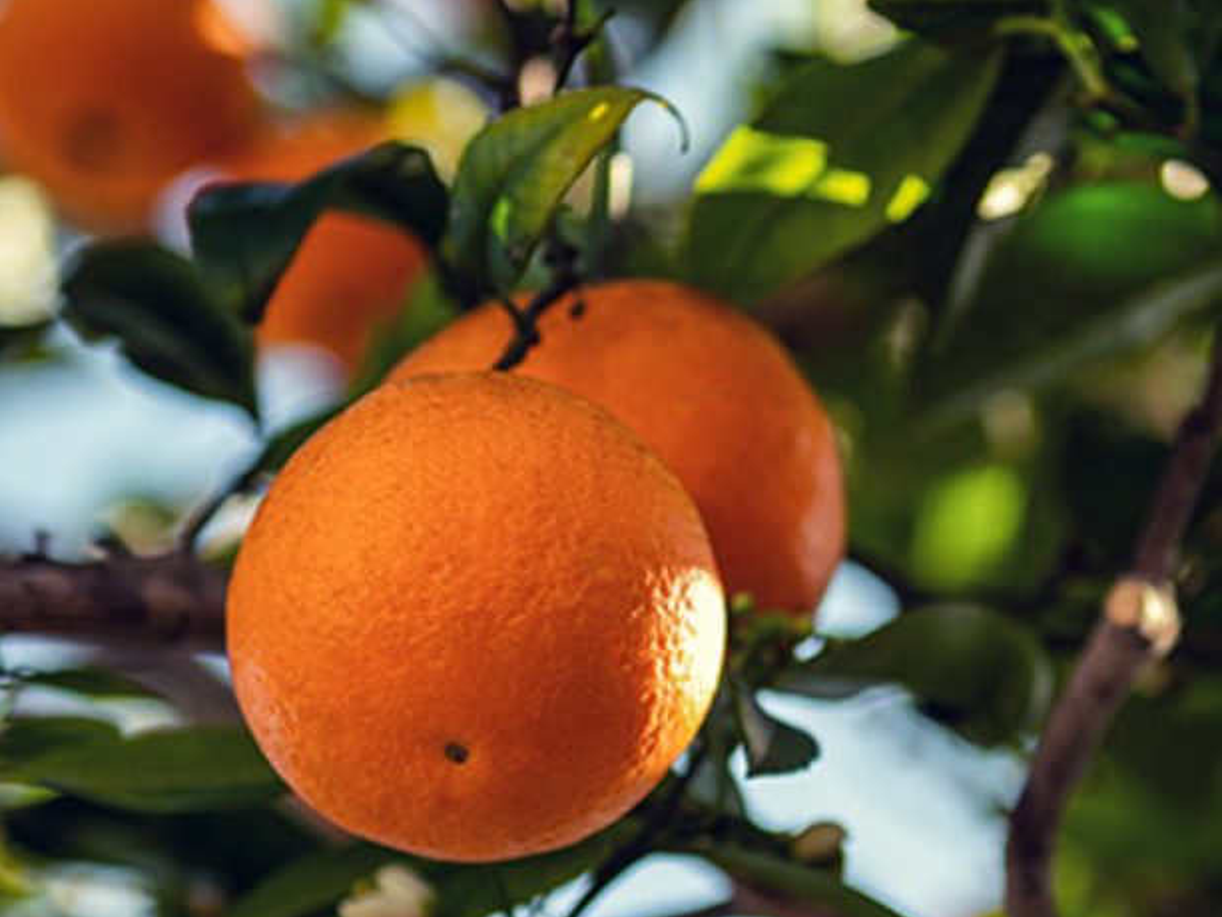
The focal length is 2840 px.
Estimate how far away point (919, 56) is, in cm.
50.4
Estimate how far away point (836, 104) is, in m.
0.502
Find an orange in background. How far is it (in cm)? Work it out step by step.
Pixel: (692, 417)
Edges: (485, 305), (844, 533)
Apparent span = √((844 - 485)² + (533 - 305)²) = 425 px
True span ≈ 6.9 cm
Depth = focal length · true span / apparent span = 2840 · 6.9 / 425 = 46.1 cm
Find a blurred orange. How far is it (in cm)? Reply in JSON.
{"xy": [96, 74], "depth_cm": 74.1}
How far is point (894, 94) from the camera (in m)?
0.503
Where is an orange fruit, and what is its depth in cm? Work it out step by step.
Pixel: (475, 616)
Edges: (236, 680), (710, 557)
Apparent span = √((710 - 236)² + (680 - 557)²) = 490 px
True span ≈ 7.0 cm
Depth = focal length · true span / apparent span = 2840 · 7.0 / 490 = 40.6 cm
